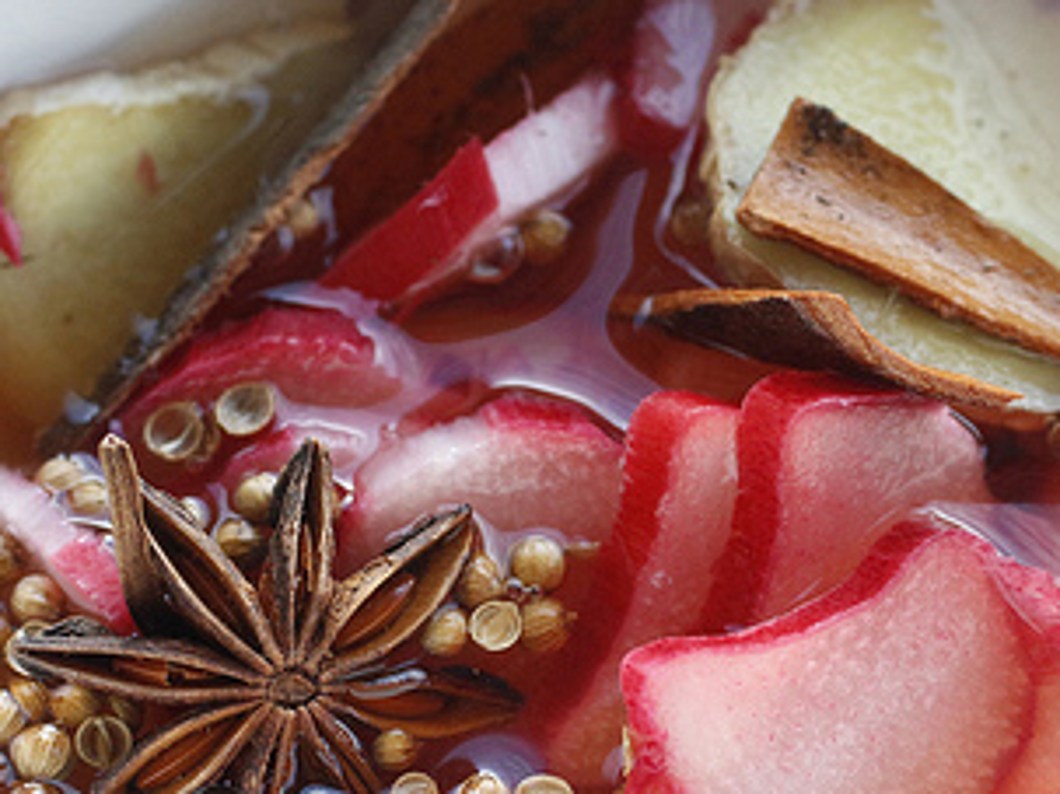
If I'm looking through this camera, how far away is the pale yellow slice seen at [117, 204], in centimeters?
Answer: 15.7 centimeters
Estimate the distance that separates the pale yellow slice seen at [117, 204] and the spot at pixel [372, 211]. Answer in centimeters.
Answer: 1.7 centimeters
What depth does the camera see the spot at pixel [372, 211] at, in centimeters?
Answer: 16.0 centimeters
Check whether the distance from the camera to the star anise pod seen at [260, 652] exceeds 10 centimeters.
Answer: Yes
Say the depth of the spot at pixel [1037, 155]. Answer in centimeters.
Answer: 16.4 centimeters
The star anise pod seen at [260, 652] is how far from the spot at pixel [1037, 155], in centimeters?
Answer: 6.4 centimeters
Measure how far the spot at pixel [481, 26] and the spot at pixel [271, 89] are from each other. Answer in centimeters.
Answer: 1.6 centimeters
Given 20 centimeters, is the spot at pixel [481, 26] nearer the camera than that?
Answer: Yes
